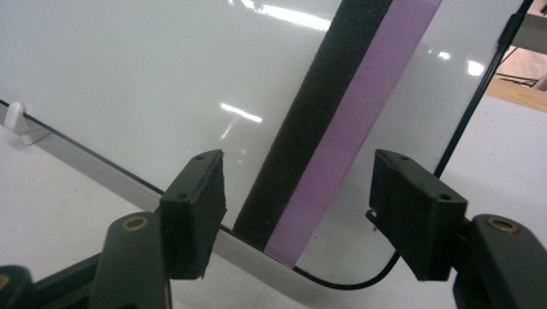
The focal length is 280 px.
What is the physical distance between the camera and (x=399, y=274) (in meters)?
0.18

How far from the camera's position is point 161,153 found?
17.5cm

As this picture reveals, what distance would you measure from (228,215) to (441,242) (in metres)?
0.11

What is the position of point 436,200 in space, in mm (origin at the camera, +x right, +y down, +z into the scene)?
(42, 12, 71)

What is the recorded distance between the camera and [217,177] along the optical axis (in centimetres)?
9.2

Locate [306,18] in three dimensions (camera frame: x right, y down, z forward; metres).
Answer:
(0.016, -0.067, 0.138)

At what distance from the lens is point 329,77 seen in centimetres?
9.7

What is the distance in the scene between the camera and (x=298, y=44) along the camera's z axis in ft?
0.46

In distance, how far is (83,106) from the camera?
194 mm

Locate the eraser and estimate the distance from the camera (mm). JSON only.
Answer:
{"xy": [334, 129], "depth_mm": 97}

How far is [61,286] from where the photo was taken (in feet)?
0.20

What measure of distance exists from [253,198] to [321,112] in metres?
0.04

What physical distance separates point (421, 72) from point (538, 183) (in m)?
0.21

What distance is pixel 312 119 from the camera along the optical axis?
0.325ft

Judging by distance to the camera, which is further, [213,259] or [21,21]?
[21,21]

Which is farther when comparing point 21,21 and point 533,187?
point 533,187

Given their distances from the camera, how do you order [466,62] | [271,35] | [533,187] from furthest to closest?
[533,187] > [271,35] > [466,62]

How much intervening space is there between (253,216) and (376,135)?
7.2 centimetres
